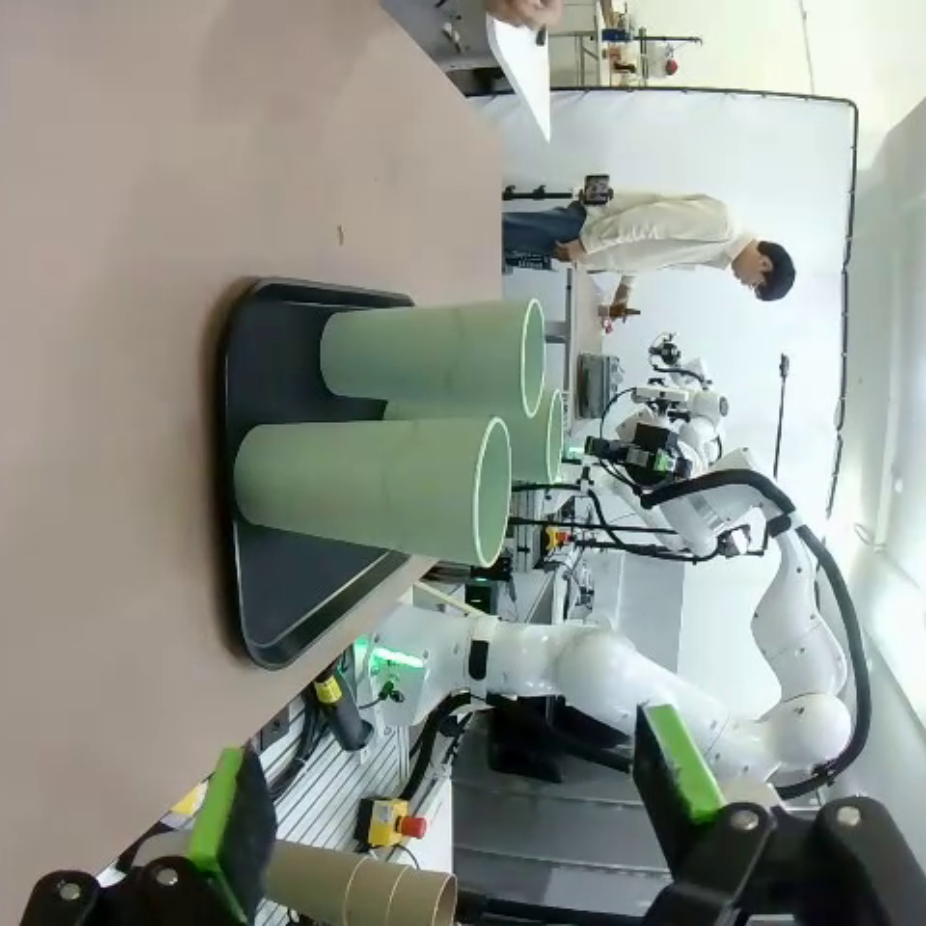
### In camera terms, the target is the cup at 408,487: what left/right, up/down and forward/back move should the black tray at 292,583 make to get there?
0.093 meters to the right, 0.071 meters up, 0.133 meters back

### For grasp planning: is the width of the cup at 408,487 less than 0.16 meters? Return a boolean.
true

